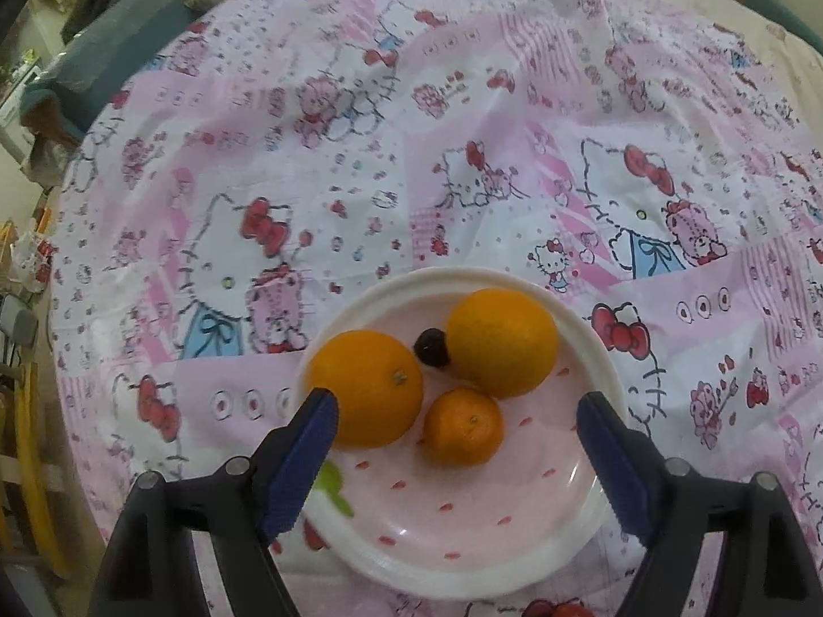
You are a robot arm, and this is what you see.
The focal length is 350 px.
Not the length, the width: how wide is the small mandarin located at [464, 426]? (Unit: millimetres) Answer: 44 mm
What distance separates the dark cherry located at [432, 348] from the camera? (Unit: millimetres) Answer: 205 mm
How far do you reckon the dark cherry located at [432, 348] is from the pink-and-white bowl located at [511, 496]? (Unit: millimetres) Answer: 103 mm
